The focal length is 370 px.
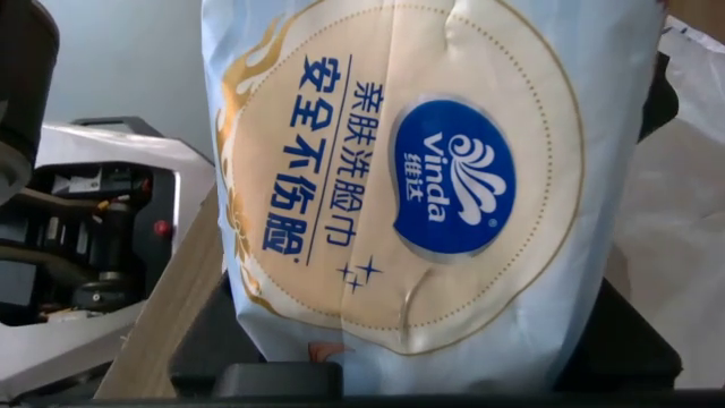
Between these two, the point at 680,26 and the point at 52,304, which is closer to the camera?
the point at 680,26

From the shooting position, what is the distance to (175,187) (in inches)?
32.10

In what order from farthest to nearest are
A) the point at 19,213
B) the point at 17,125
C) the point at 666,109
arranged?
1. the point at 19,213
2. the point at 17,125
3. the point at 666,109

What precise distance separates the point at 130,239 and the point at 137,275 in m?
0.082

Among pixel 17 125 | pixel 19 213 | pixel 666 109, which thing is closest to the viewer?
pixel 666 109

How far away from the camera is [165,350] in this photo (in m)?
0.222

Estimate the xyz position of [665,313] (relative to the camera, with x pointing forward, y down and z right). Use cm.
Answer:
(17.9, 5.4, 14.8)

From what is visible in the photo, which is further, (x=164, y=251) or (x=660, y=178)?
(x=164, y=251)

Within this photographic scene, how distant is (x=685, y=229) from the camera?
0.201m

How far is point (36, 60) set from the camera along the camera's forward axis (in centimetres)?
34.2

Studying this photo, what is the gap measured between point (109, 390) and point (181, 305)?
0.057 meters

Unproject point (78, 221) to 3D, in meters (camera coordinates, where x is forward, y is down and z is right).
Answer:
(0.757, 0.038, -0.587)

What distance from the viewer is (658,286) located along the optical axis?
0.193 meters

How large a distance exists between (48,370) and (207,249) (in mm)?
707

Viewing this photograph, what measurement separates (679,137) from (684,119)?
1.0cm

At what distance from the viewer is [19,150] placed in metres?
0.317

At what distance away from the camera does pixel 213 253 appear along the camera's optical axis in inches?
9.46

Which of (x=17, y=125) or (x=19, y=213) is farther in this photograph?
(x=19, y=213)

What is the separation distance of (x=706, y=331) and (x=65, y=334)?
0.917m

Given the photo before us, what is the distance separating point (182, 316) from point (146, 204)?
69.2 cm

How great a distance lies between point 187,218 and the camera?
2.652 ft

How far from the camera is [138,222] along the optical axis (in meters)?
0.794

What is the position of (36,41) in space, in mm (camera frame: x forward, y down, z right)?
(342, -151, -304)
